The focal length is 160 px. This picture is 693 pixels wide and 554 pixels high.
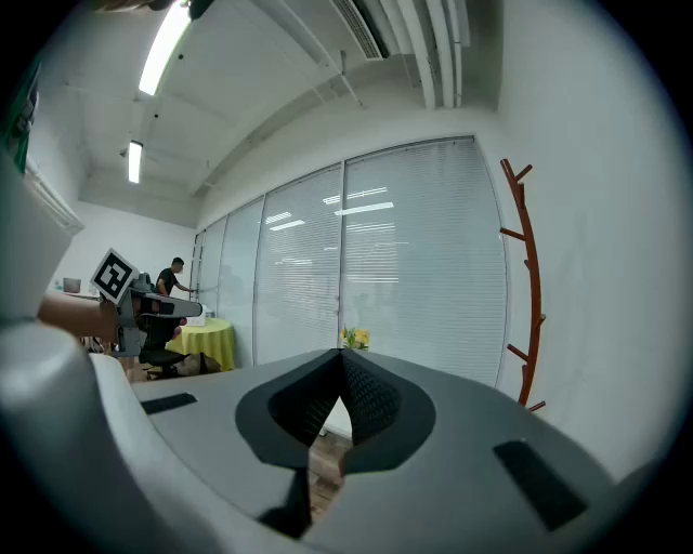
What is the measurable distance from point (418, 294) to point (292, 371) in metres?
0.998

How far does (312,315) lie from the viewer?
4.270 ft

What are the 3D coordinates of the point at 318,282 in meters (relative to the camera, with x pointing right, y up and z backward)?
(-0.209, -0.100, -1.297)

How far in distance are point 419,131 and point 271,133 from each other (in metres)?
2.259

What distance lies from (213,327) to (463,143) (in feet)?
9.979

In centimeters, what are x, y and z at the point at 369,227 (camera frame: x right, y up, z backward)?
(17.8, 30.7, -114.3)

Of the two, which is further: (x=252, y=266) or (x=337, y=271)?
(x=252, y=266)

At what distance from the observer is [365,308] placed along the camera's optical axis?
43.35 inches

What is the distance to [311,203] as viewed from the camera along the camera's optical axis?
142.5 cm

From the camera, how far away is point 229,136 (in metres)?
1.729

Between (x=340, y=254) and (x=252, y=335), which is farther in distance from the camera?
(x=252, y=335)

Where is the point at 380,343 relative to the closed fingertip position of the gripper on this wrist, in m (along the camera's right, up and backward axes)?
(0.245, -0.435, -0.917)

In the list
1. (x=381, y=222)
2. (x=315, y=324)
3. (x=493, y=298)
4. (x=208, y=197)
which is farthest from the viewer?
(x=208, y=197)

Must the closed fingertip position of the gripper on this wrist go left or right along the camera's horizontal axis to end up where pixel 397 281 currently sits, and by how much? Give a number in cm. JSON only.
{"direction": "right", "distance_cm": 34.6}

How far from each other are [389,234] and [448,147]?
807mm

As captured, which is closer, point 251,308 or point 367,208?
point 367,208

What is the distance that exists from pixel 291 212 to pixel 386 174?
37.42 inches

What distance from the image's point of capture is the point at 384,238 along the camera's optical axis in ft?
3.550

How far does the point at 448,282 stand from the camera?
0.867 m

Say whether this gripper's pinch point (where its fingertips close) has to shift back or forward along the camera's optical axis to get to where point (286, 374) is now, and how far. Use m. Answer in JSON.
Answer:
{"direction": "back", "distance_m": 0.035}

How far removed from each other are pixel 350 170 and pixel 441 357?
1547 mm

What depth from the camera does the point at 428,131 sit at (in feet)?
3.155

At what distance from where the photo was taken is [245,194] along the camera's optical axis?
2.052 meters

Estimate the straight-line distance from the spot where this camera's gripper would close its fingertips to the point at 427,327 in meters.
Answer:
0.983

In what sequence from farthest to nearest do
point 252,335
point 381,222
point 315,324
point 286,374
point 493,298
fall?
1. point 252,335
2. point 315,324
3. point 381,222
4. point 493,298
5. point 286,374

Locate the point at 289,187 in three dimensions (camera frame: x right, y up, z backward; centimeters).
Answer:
(-59.6, 89.5, -161.0)

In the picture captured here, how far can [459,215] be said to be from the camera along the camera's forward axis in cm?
86.0
